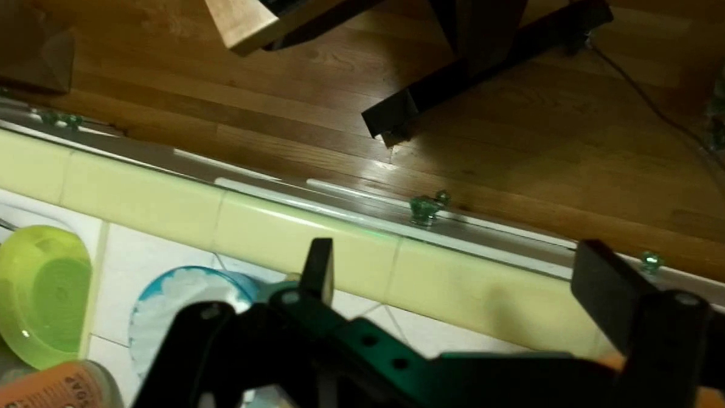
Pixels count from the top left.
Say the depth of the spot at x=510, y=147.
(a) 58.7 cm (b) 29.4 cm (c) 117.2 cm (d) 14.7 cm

c

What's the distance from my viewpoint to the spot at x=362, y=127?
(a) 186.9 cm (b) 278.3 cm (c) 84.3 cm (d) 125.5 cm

d

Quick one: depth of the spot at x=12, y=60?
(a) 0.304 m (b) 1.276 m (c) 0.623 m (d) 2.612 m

b

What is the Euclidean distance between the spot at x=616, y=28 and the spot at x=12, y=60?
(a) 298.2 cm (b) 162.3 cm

b

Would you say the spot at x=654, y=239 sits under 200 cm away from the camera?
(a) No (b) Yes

b

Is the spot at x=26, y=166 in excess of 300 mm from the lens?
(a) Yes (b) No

a

